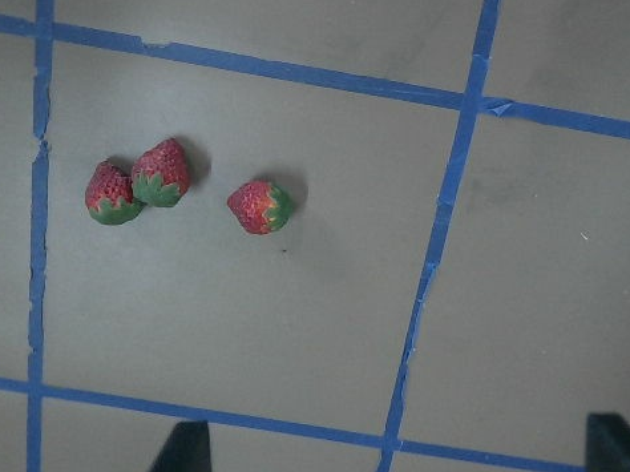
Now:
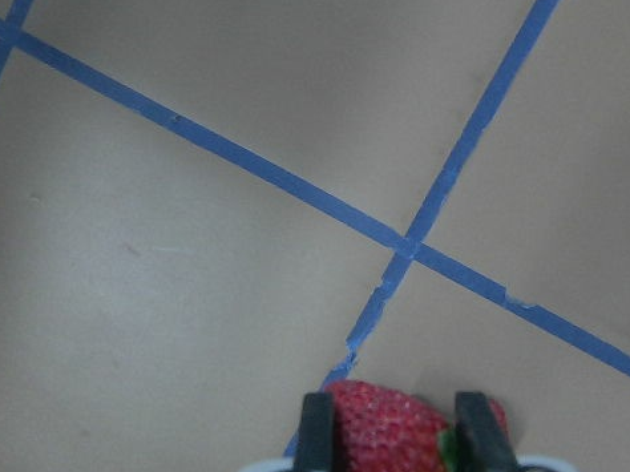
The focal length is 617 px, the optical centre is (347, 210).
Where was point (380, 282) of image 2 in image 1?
[35, 70]
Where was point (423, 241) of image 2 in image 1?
[53, 19]
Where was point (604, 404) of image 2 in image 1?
[263, 110]
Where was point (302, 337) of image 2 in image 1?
out of view
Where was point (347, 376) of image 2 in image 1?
[49, 164]
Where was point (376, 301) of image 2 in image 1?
[40, 88]
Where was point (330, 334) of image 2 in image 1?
[18, 132]
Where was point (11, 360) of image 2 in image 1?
out of view
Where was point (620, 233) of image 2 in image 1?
out of view
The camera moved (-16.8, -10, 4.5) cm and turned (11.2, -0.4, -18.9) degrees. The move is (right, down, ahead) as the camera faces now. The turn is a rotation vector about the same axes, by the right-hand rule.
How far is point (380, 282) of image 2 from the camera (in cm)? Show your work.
Match in image 1: (35, 70)
Lens distortion: small
With the camera's turn undone = (35, 70) rotated by (-11.2, 0.4, 18.9) degrees = (93, 103)
Parallax in x = 93 - 380 = -287 px
Pixels from centre = 93 - 347 = -254 px
Depth = (focal length · move right - pixels from centre · move ahead) / parallax = (617 · (-16.8) - (-254) · 4.5) / (-287) = (-10365.6 - (-1143)) / (-287) = -9222.6 / (-287) = 32.1 cm
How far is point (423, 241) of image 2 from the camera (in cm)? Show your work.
Match in image 1: (53, 19)
Lens distortion: small
With the camera's turn undone = (53, 19) rotated by (-11.2, 0.4, 18.9) degrees = (128, 65)
Parallax in x = 128 - 423 = -295 px
Pixels from centre = 128 - 347 = -219 px
Depth = (focal length · move right - pixels from centre · move ahead) / parallax = (617 · (-16.8) - (-219) · 4.5) / (-295) = (-10365.6 - (-985.5)) / (-295) = -9380.1 / (-295) = 31.8 cm
